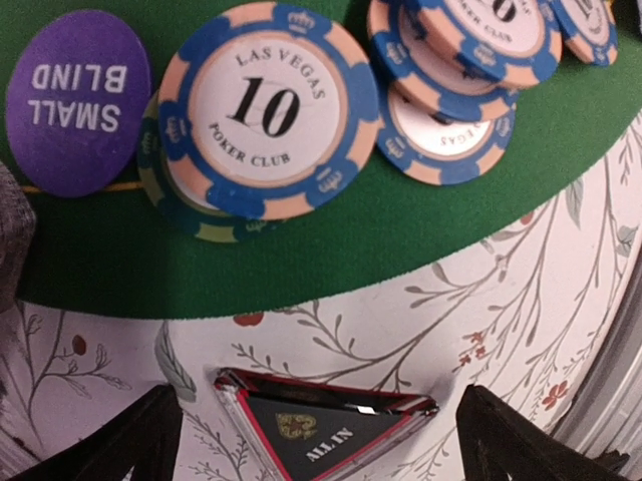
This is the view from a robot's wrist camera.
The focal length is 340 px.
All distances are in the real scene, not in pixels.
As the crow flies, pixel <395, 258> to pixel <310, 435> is 6.4 centimetres.
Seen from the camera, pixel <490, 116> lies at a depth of 6.3 centimetres.
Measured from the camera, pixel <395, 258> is 8.3 centimetres away.
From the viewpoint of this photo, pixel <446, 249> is 8.3 centimetres away.
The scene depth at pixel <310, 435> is 9.7 centimetres.
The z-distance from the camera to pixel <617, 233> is 9.0 centimetres.
